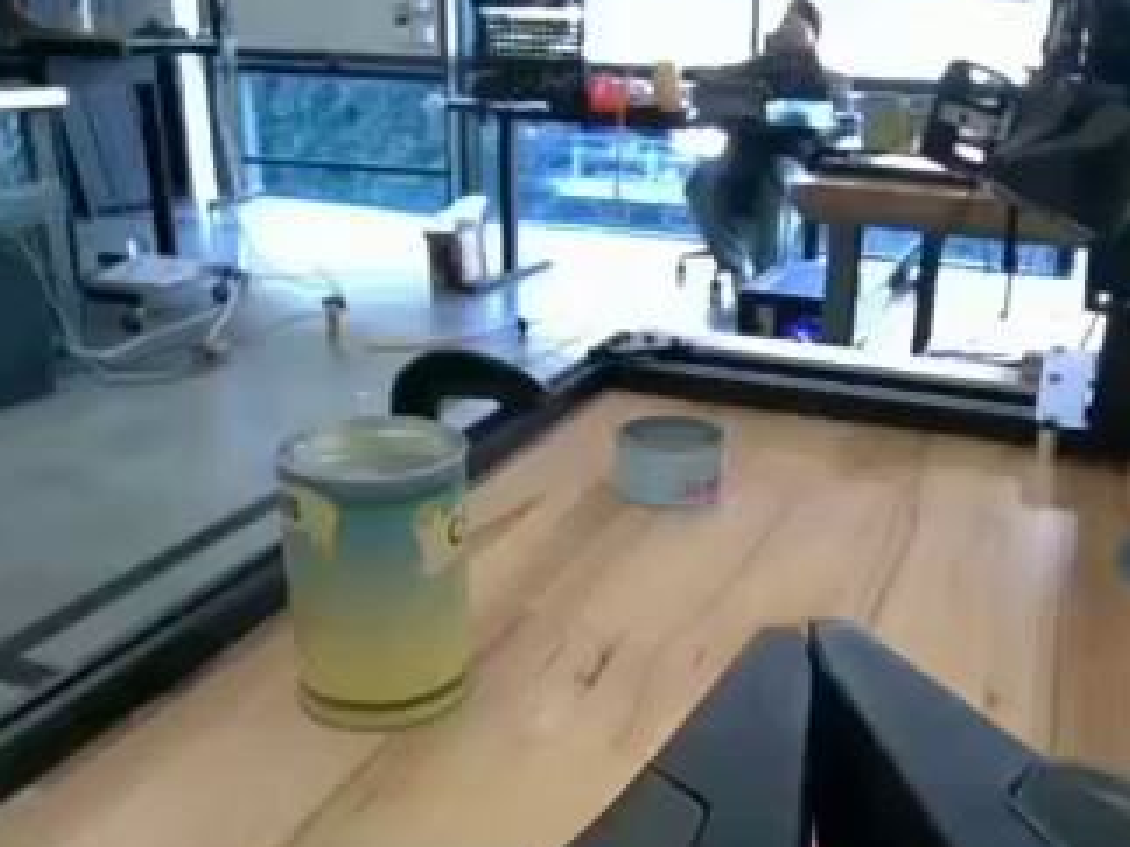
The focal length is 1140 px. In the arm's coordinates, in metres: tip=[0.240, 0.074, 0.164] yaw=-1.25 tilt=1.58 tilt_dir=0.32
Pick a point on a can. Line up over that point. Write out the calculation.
Can: pixel (372, 467)
Going straight down, the gripper lands: below the picture
Gap right in the picture ≈ -0.120 m
Gap up in the picture ≈ 0.277 m
Picture right, in the arm's axes = (cos(yaw), sin(yaw)) = (cos(-1.25), sin(-1.25)) = (0.315, -0.949)
Picture up, in the arm's axes = (-sin(yaw), cos(yaw)) = (0.949, 0.315)
Move = gap right × picture right + gap up × picture up = -0.120 × (0.315, -0.949) + 0.277 × (0.949, 0.315) = (0.225, 0.201) m
Target = tip + move = (0.240, 0.074) + (0.225, 0.201) = (0.465, 0.275) m
Length of the move = √(0.225² + 0.201²) = 0.302 m
Lined up to begin with (within 0.02 m)? 0.302 ≥ 0.02, so no
